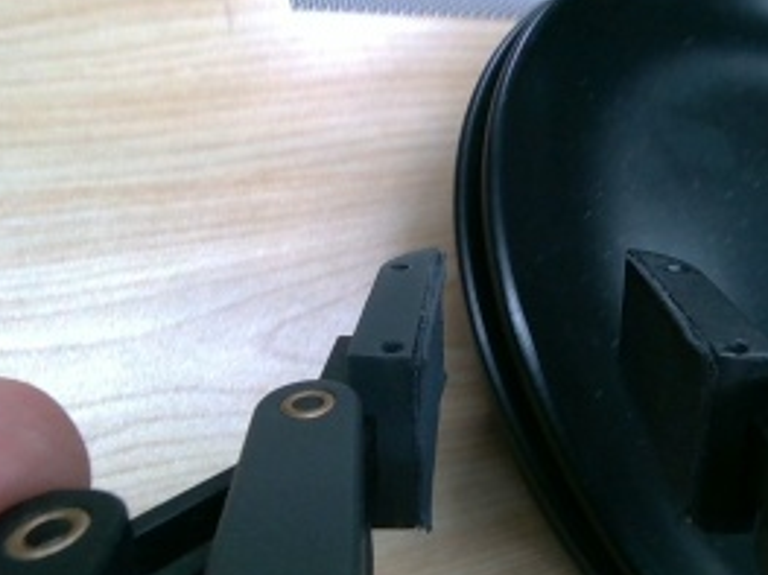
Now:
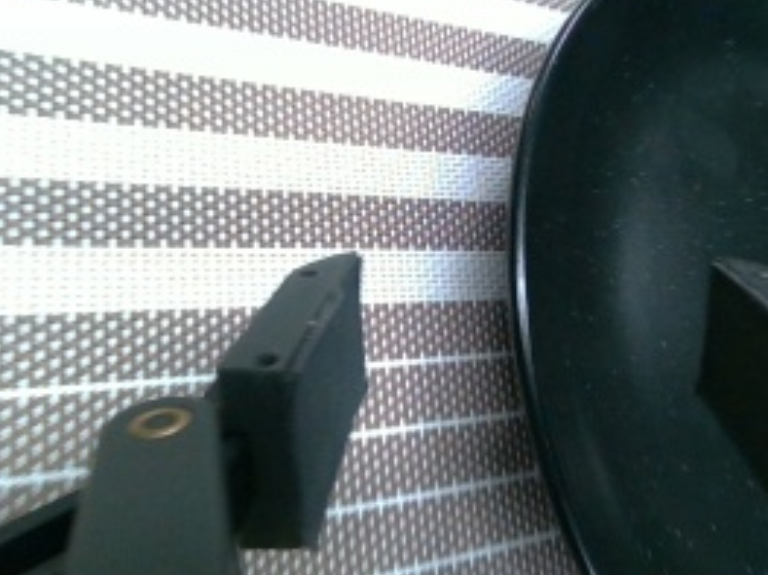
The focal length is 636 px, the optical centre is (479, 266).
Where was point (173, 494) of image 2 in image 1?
on the gripper
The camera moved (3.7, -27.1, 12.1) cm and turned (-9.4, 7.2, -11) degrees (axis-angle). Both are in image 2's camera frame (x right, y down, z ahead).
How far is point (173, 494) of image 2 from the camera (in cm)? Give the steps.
Same point in image 1: it moves with the camera, so can't triangulate
Estimated depth: about 5.6 cm
